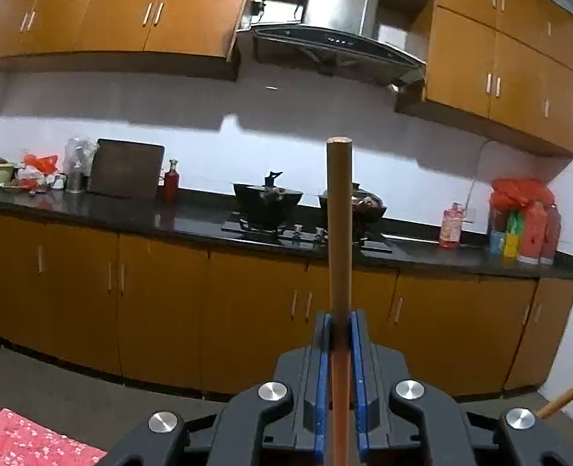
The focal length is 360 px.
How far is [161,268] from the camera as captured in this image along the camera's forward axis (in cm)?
132.2

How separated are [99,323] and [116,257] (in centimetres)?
32.0

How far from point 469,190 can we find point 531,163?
0.561 m

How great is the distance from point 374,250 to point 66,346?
1.480 meters

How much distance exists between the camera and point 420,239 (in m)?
1.926

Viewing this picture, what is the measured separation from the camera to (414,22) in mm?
1654

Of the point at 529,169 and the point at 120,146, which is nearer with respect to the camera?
the point at 120,146

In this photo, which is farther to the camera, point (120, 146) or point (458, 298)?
point (120, 146)

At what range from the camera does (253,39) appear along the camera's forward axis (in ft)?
4.646

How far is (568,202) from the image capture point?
1642mm

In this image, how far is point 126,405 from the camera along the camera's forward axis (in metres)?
1.289

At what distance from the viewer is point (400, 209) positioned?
1916 mm

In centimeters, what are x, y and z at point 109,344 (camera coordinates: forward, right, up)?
(137.2, -78.8, -47.7)

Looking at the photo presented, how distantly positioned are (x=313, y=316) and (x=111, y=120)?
1.490m

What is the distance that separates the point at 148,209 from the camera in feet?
5.100

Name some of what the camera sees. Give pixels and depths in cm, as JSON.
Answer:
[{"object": "wooden chopstick", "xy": [339, 261], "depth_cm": 9.9}]

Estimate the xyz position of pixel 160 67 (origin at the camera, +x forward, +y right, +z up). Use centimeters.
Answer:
(161.1, -67.4, 83.1)

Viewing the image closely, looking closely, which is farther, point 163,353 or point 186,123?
point 186,123
